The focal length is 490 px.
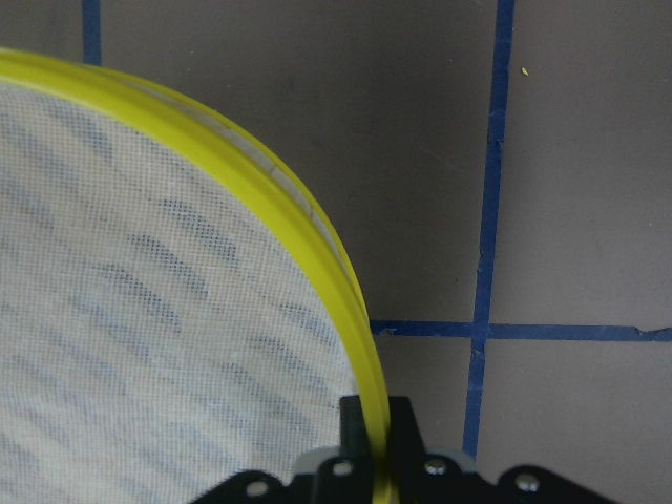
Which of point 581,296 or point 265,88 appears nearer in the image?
point 265,88

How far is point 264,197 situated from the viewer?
113 millimetres

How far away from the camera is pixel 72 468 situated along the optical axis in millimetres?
166

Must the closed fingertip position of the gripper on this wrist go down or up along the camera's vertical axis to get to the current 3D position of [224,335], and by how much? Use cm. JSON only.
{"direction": "up", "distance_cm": 3.2}

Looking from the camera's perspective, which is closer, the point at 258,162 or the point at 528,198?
the point at 258,162

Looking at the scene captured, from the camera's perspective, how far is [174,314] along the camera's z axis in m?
0.151

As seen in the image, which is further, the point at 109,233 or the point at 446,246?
the point at 446,246

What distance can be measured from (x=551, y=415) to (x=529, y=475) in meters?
0.247

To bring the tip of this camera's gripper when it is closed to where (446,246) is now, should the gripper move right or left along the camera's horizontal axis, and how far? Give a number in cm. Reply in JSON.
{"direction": "right", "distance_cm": 5.5}

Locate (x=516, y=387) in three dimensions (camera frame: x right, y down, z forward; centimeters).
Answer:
(11.6, 8.9, 32.0)

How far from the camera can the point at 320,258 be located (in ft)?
0.388

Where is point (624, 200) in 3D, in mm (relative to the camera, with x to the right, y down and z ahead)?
(176, -32, 300)

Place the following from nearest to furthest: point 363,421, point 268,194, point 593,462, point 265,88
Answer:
point 268,194 → point 363,421 → point 265,88 → point 593,462

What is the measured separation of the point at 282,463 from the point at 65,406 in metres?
0.074

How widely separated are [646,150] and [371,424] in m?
0.265

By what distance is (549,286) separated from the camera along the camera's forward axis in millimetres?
308

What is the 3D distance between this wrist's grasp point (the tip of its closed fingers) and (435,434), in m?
0.183

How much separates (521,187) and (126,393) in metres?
0.243

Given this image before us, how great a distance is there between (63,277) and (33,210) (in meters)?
0.022

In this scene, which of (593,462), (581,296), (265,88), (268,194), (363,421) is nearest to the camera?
(268,194)

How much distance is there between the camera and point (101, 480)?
168 mm

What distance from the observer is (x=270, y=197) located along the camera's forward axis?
114 mm

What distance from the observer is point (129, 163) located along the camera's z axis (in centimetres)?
13.4

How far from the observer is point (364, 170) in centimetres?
29.3

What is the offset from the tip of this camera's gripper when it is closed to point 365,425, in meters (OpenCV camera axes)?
(-0.004, -0.009, -0.024)

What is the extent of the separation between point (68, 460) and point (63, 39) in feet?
0.759

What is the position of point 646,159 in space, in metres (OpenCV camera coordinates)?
(0.187, -0.057, 0.296)
